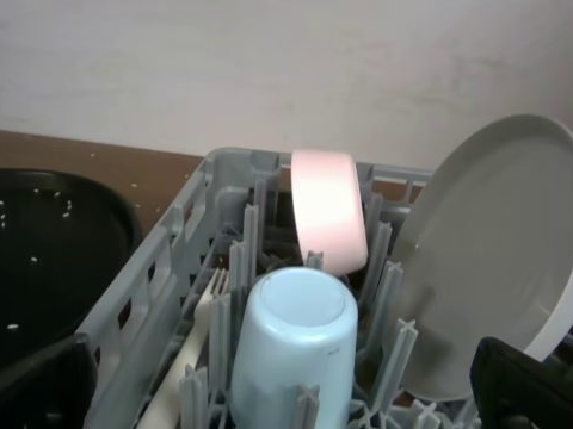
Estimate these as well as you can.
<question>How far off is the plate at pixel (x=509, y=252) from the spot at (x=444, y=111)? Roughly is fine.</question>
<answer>The distance from the spot at (x=444, y=111) to the plate at pixel (x=509, y=252) is 0.37 m.</answer>
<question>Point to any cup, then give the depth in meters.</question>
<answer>(x=294, y=347), 0.18 m</answer>
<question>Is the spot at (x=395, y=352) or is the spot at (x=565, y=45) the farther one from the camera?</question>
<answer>Checking the spot at (x=395, y=352) against the spot at (x=565, y=45), the farther from the camera turns out to be the spot at (x=565, y=45).</answer>
